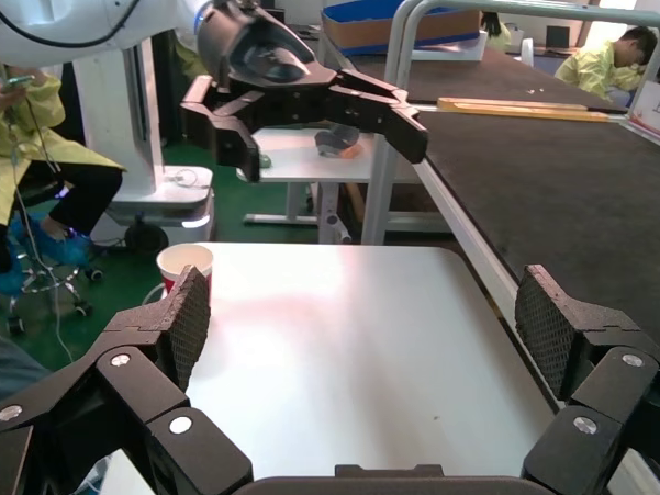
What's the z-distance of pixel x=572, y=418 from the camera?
Somewhere near 8.0 centimeters.
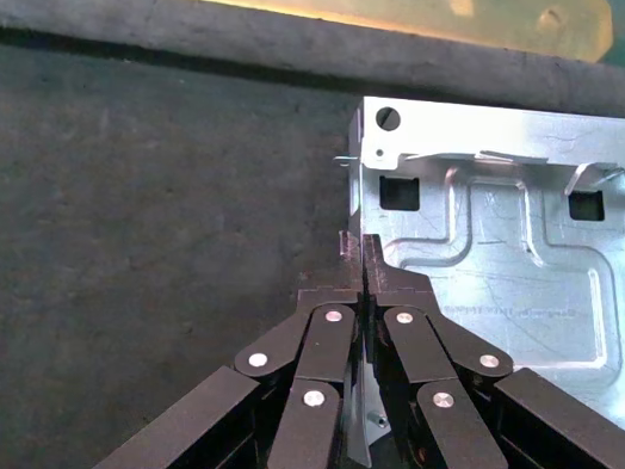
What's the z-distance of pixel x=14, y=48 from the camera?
Somewhere near 18.2 centimeters.
